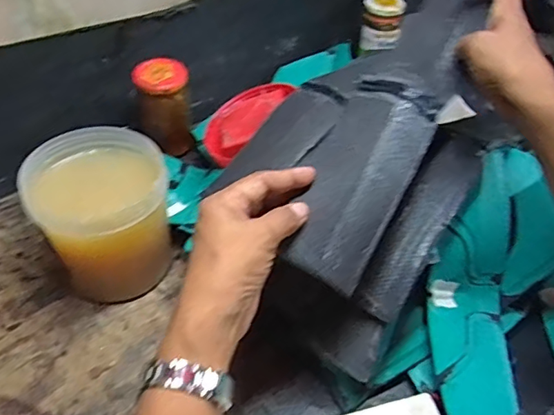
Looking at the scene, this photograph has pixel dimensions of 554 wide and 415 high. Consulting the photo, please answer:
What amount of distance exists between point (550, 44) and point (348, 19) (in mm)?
378

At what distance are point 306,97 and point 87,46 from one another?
0.269 metres

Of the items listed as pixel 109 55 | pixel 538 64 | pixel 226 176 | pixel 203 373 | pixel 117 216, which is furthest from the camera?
pixel 109 55

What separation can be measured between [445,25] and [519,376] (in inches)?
13.19

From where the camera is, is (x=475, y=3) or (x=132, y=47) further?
(x=132, y=47)

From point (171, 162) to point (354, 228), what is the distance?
0.315 meters

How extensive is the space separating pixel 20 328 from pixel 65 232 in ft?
0.411

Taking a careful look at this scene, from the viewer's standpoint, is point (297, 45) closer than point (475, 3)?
No

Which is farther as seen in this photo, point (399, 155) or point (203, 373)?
point (399, 155)

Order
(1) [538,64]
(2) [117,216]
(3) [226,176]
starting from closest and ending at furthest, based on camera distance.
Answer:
(1) [538,64] → (2) [117,216] → (3) [226,176]

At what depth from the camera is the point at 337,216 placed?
398mm

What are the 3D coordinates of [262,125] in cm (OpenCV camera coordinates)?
(-1.5, -8.7, 55.7)

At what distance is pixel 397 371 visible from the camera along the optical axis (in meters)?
0.467

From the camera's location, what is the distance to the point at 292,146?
52.0 cm

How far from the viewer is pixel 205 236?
33.4 cm

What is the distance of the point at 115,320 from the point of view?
51.1cm

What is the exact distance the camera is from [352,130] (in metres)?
0.435

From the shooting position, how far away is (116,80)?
653 millimetres

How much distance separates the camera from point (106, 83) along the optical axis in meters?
0.651

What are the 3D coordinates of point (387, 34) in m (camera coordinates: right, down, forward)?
(0.169, -0.266, 0.791)

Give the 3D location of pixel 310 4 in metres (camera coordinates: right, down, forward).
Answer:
(0.049, -0.300, 0.769)

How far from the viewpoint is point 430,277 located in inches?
19.02

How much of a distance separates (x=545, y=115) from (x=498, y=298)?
202 millimetres
